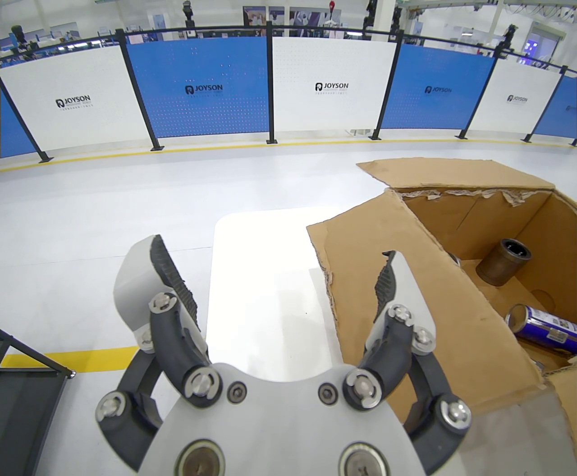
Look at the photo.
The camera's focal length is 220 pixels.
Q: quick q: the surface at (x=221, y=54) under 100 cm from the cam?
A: no
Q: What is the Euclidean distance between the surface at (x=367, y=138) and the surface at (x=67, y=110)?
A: A string stretched from the surface at (x=367, y=138) to the surface at (x=67, y=110) would measure 3620 mm.
